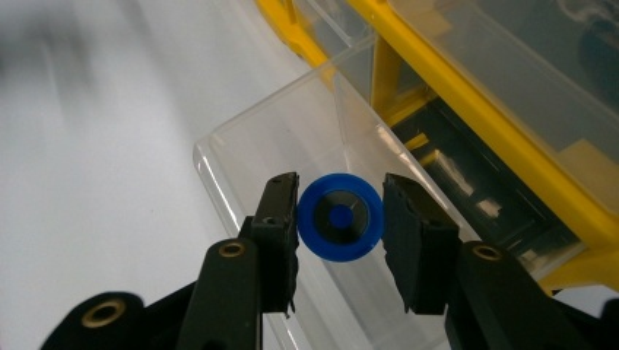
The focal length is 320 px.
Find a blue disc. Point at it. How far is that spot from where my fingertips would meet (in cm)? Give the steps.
Where the fingertips would meet: at (333, 199), depth: about 11.2 cm
Blue disc: at (340, 204), depth: about 8.9 cm
Ahead = object depth - fingertip depth = 8.9 - 11.2 = -2.3 cm
Right of the fingertips: about 0.0 cm
Down from the fingertips: about 0.0 cm
Total distance = sqrt(ahead^2 + right^2 + down^2) = sqrt((-2.3)^2 + 0.0^2 + 0.0^2) = 2.3 cm
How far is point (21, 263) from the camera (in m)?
0.249
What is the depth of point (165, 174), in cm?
26.0
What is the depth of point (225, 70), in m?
0.293
